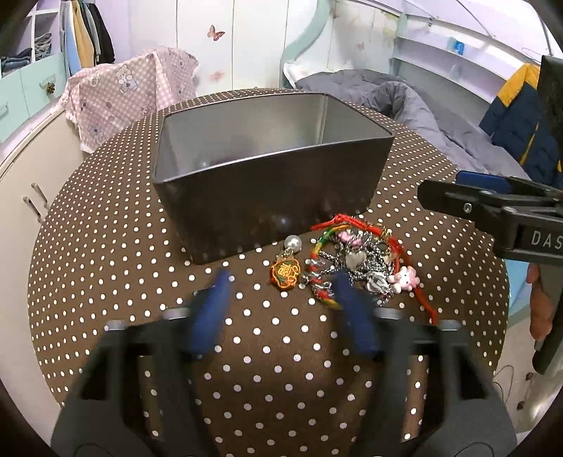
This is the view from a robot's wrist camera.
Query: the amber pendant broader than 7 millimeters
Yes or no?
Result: yes
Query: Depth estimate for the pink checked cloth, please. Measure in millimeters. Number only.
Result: 612
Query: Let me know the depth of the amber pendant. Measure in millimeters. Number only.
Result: 121
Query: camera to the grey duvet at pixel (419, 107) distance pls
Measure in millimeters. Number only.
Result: 719
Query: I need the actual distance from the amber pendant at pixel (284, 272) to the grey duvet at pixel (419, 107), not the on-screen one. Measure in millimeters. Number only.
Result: 988
